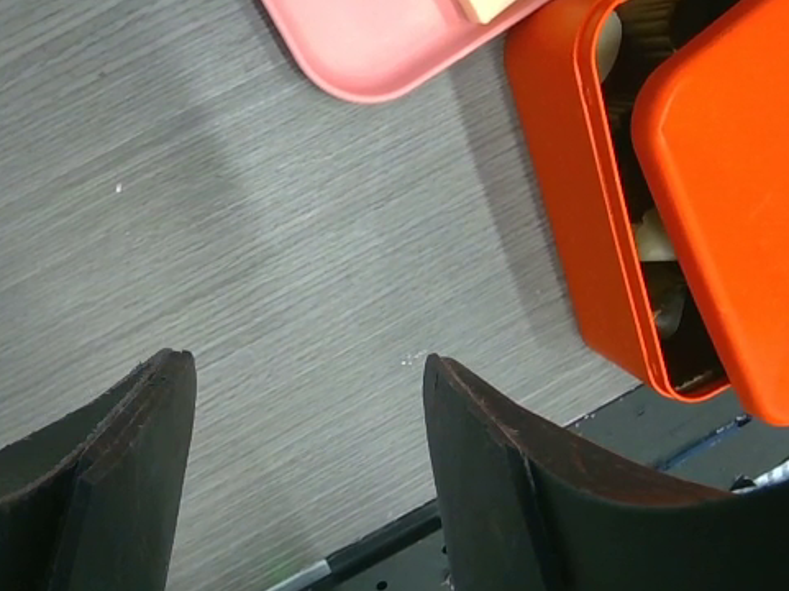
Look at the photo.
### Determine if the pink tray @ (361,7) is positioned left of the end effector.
No.

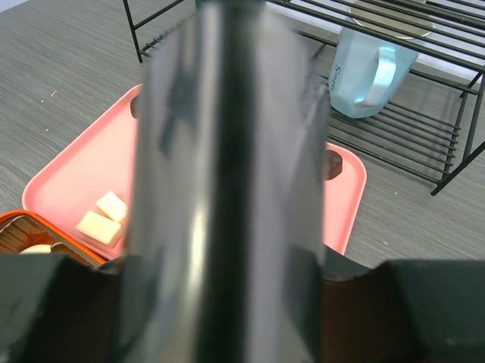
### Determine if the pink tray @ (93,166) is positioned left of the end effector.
Yes.

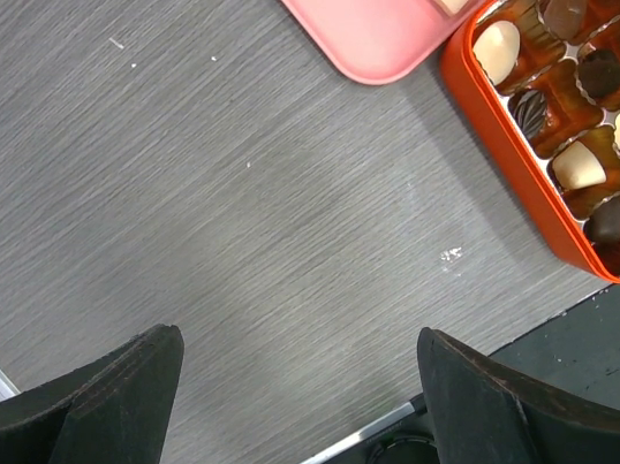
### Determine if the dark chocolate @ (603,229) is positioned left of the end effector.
No.

